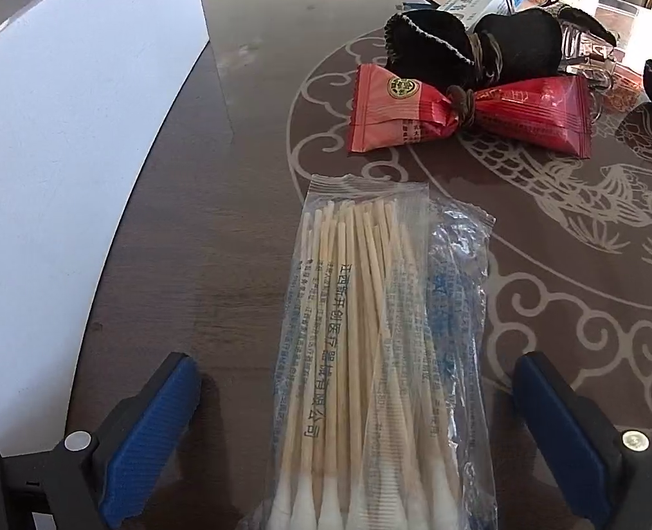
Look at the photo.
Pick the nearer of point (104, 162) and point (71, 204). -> Point (71, 204).
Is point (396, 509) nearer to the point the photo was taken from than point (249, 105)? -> Yes.
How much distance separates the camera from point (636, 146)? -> 177 mm.
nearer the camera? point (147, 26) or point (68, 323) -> Point (68, 323).
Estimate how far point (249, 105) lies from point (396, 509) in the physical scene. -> 206 mm.
